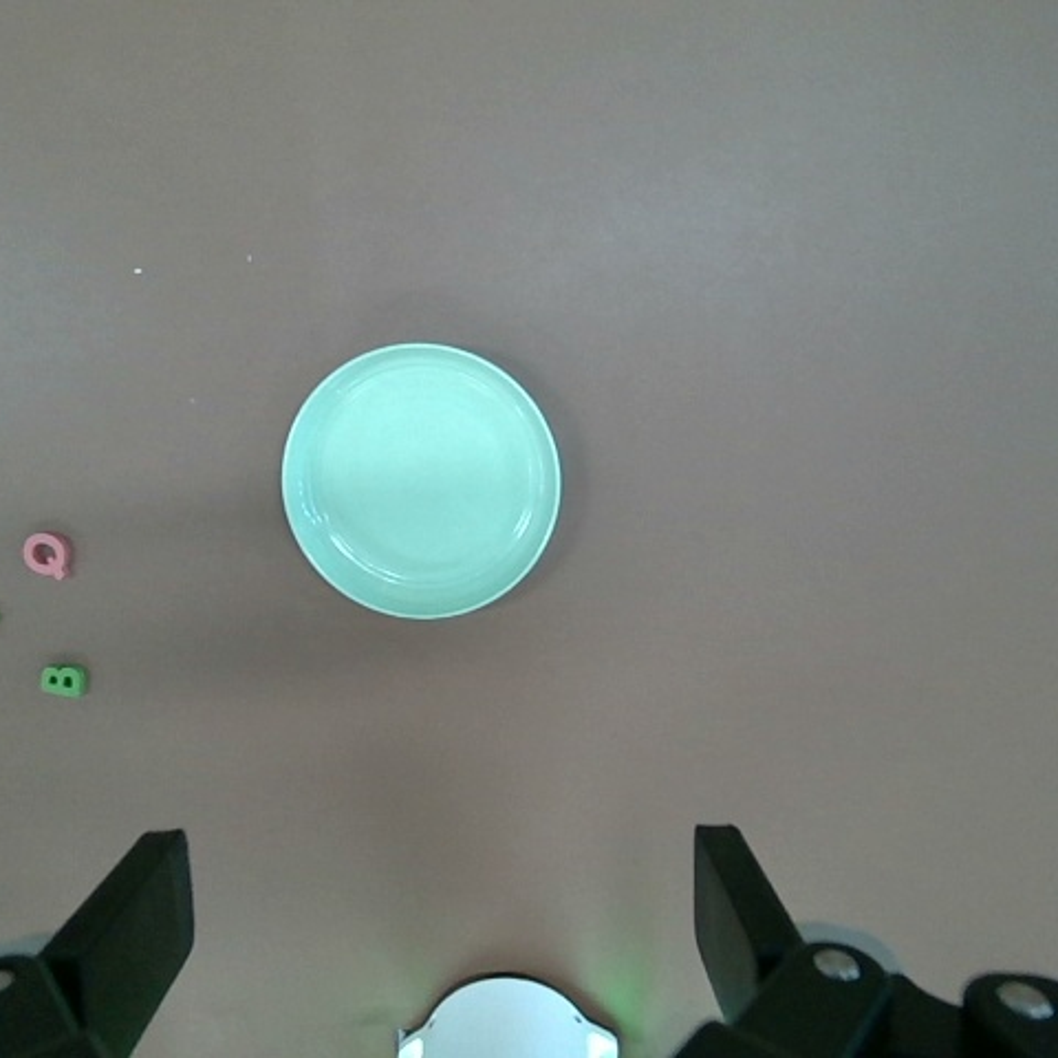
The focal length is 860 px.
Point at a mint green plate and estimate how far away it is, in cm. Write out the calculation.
Pixel: (422, 479)
Opposite edges: (283, 481), (558, 481)
Size in pixels = 558 − 283 = 275 px
True size ≈ 19.7 cm
Distance from the camera = focal length × true size ÷ size in pixels = 860 × 19.7 ÷ 275 = 61.6 cm
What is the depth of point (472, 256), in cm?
59.6
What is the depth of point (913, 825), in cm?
67.7
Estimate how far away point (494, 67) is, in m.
0.57
